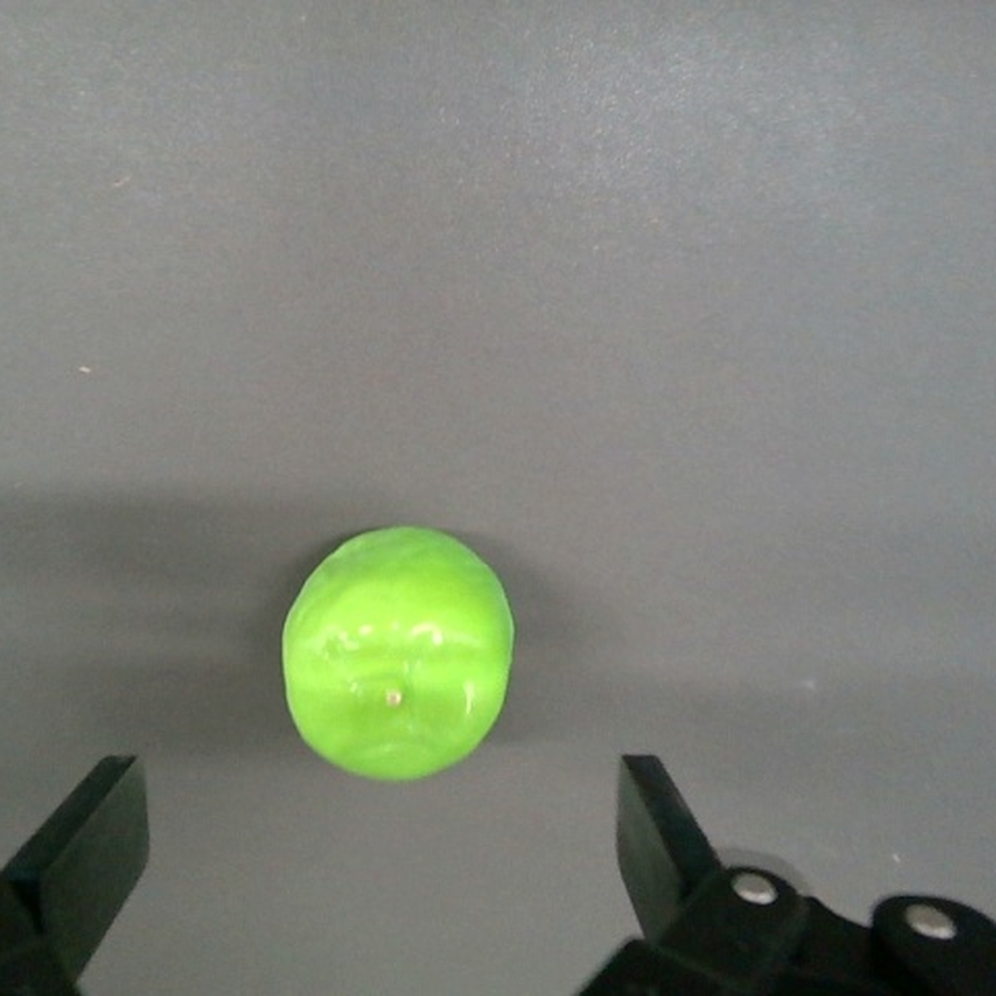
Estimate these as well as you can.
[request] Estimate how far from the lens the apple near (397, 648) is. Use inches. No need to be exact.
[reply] 9
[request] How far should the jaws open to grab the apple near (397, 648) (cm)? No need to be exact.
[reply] 7
